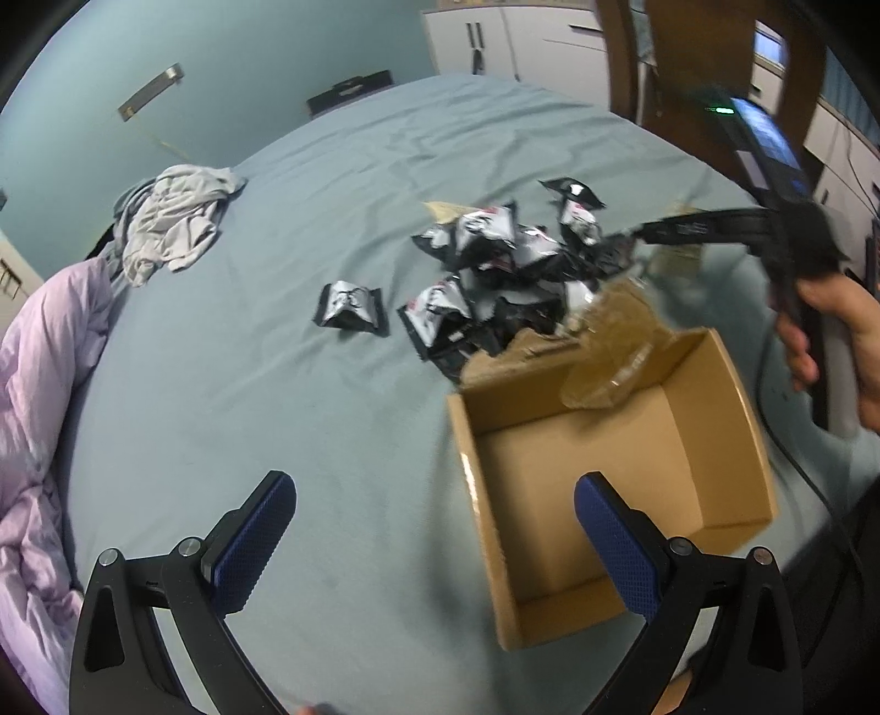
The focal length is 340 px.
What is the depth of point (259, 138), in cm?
116.6
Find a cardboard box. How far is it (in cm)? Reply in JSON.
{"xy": [680, 450], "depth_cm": 20.2}
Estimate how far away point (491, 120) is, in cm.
46.2
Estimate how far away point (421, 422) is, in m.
0.245
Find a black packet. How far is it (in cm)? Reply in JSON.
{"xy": [346, 306], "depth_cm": 27.2}
